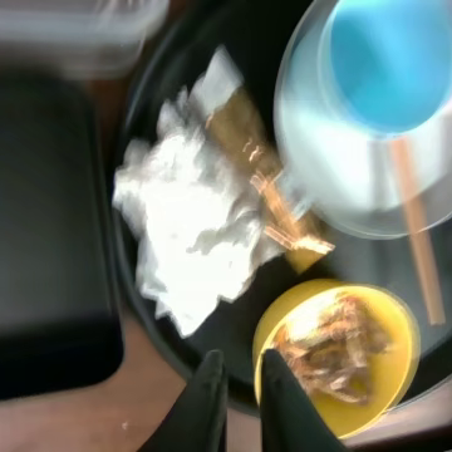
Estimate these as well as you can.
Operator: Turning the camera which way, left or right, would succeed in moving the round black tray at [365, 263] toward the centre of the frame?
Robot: Right.
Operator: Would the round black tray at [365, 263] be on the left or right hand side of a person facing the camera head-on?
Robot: Left.
